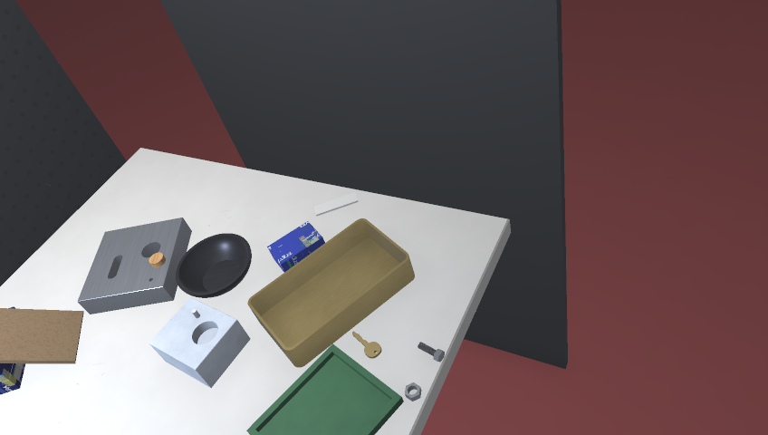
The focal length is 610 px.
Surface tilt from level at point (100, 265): 0°
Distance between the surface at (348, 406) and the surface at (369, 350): 0.071 m
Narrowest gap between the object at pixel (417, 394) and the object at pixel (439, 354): 0.035 m
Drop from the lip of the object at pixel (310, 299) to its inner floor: 0.036 m
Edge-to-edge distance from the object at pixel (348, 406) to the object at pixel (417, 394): 0.005 m
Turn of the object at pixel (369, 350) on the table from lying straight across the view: 49°
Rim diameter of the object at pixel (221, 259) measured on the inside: 0.099 m
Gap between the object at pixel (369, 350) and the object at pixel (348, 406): 0.016 m
